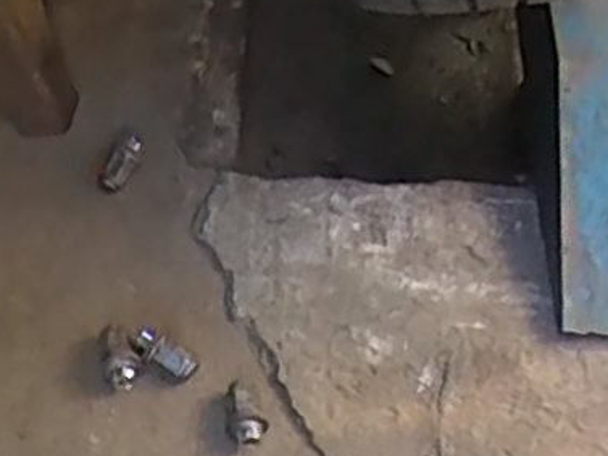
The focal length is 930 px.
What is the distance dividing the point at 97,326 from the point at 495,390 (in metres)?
0.293

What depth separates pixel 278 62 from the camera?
911mm

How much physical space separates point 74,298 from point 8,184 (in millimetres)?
127

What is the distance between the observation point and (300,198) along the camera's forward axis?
75.8 centimetres

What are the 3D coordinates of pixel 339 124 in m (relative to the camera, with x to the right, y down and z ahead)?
(0.032, -0.096, 0.893)

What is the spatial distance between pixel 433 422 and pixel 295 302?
13.5cm

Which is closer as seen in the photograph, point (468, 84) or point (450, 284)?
point (450, 284)

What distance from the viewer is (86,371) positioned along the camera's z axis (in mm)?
665

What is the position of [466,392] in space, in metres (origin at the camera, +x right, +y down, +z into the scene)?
(0.114, 0.116, 0.661)

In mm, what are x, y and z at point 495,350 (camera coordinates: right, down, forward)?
(136, 88, 677)

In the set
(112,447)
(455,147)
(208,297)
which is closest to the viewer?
(112,447)

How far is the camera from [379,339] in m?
0.681

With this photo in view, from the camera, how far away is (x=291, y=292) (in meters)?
0.706

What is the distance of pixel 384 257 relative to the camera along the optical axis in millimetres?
726

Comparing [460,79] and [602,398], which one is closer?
[602,398]

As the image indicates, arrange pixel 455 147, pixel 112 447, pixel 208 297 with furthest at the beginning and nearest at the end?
pixel 455 147 > pixel 208 297 > pixel 112 447

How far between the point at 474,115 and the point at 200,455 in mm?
455

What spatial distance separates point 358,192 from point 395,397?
185 millimetres

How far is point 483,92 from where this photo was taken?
3.061 ft

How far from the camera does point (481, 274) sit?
28.23 inches

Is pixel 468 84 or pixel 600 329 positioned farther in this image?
pixel 468 84

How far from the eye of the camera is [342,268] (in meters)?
0.719

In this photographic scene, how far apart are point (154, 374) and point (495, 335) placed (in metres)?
0.249
